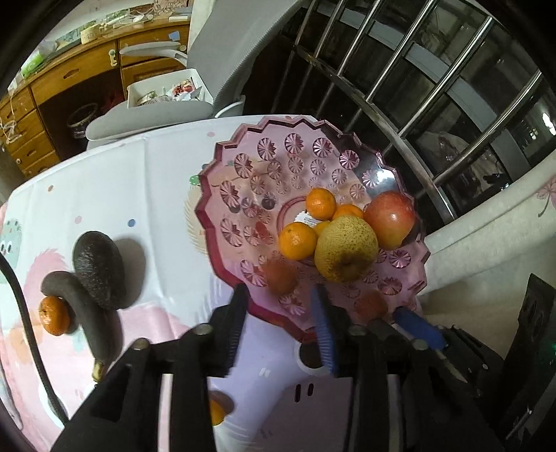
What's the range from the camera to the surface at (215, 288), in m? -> 0.212
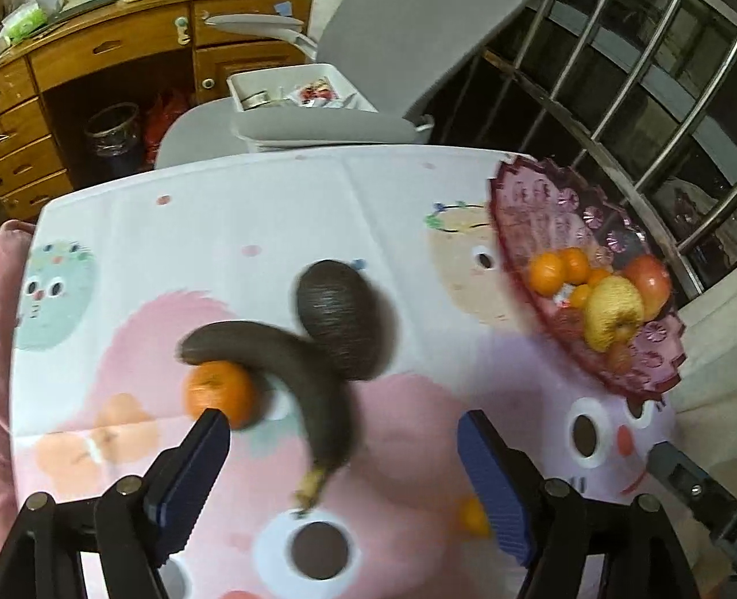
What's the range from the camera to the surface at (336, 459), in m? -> 0.202
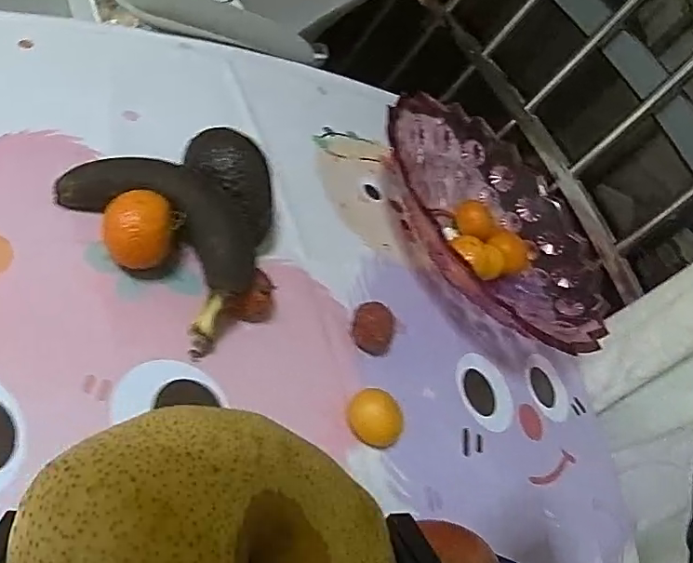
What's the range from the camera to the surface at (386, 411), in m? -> 0.336
